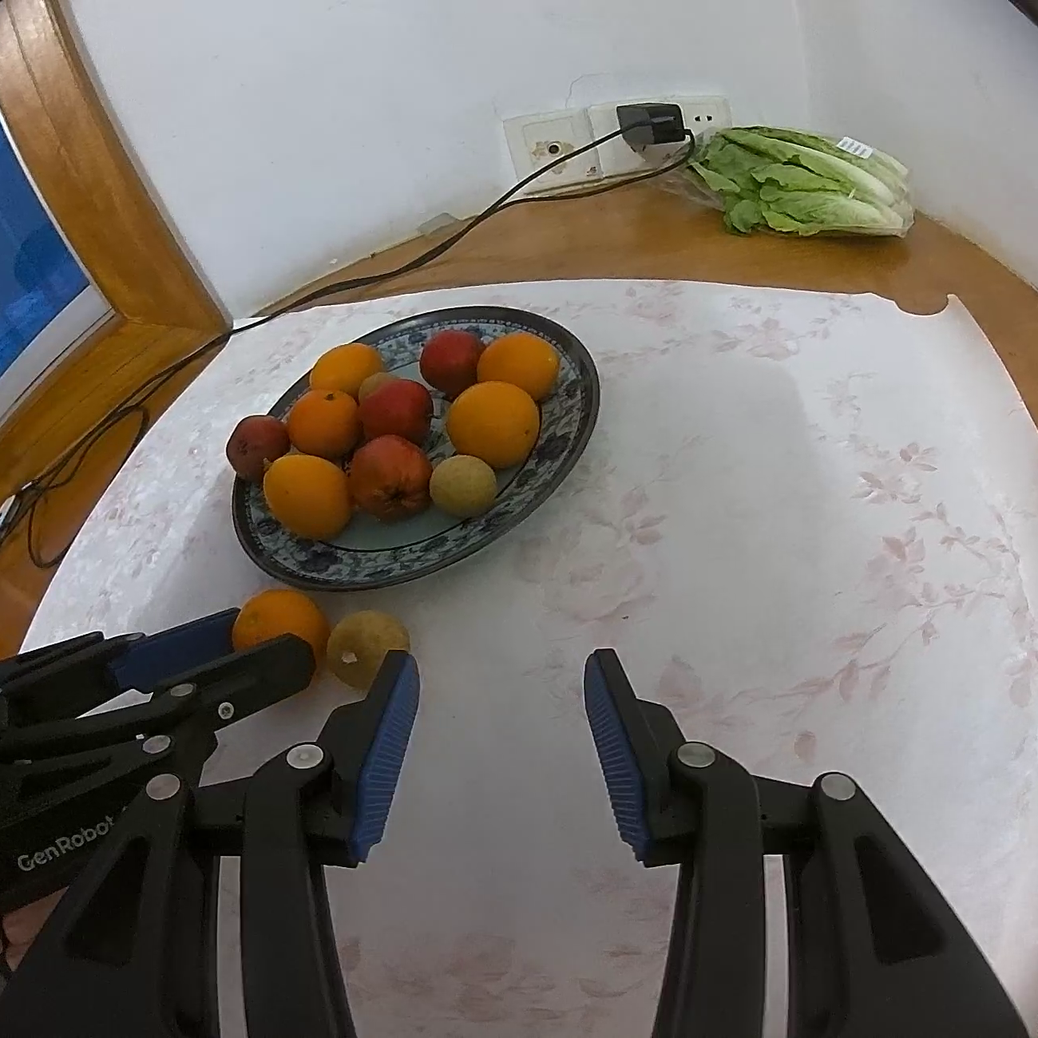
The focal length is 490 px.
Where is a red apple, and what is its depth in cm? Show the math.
Pixel: (390, 473)
Opposite edges: (376, 438), (405, 517)
Size in pixels = √((405 − 376)² + (517 − 438)²) = 84 px
Physical size ≈ 3.2 cm
Distance from the camera = focal length × physical size ÷ size in pixels = 490 × 3.2 ÷ 84 = 18.7 cm
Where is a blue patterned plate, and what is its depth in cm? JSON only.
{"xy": [372, 552], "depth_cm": 18.6}
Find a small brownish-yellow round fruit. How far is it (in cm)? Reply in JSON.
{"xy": [358, 647], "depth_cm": 14.4}
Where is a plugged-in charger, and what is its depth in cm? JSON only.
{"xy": [647, 124], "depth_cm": 31.7}
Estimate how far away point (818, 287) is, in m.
0.239
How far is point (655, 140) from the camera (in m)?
0.332
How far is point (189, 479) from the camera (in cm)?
26.5
